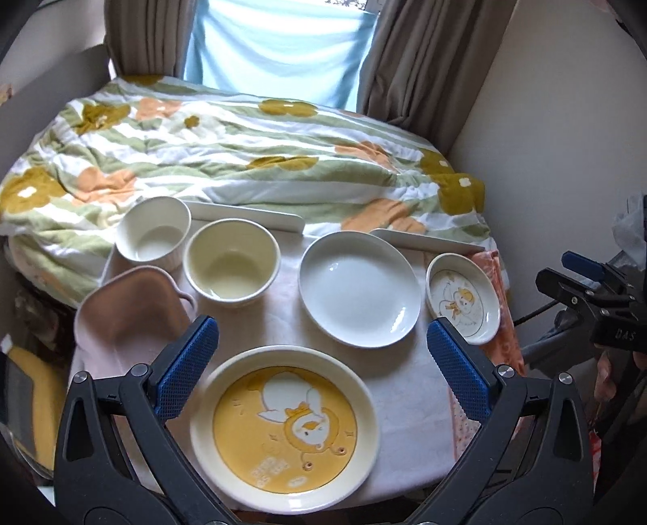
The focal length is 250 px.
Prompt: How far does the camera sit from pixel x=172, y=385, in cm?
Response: 6.3 centimeters

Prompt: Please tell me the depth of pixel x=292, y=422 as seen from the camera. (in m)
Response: 0.222 meters

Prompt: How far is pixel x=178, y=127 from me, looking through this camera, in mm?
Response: 759 millimeters

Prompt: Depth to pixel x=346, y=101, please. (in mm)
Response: 1346 millimeters

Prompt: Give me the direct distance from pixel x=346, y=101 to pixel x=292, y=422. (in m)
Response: 1.572 meters

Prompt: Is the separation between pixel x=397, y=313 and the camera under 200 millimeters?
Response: No

